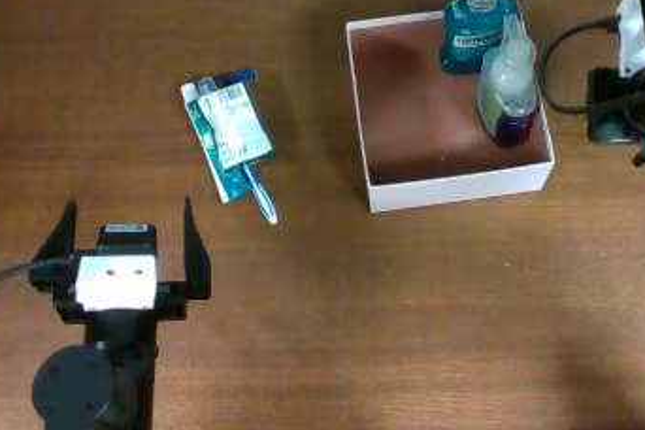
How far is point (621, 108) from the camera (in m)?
0.77
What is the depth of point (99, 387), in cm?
59.1
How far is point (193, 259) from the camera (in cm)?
71.7
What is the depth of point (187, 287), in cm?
74.3
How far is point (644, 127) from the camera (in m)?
0.75
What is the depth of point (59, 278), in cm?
69.1
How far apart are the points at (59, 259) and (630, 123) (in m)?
0.50
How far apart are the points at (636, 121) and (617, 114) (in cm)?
2.5
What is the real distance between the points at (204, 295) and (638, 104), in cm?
41.3
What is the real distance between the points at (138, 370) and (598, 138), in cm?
43.1
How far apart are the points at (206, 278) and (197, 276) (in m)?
0.008
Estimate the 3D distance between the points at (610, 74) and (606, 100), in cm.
2.5
